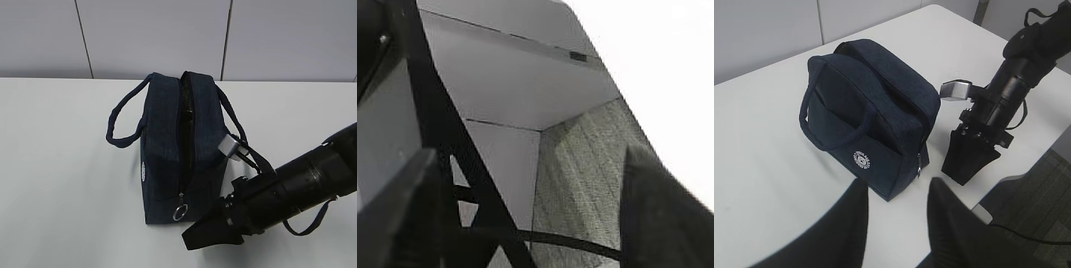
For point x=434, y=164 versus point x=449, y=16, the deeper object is point x=449, y=16.
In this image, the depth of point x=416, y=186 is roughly 3.9 in.
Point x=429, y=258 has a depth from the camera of 4.2 in.
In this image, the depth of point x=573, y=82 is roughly 53.5 in.
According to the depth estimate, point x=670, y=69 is 8.0 in from the camera.
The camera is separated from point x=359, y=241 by 3.3 in.
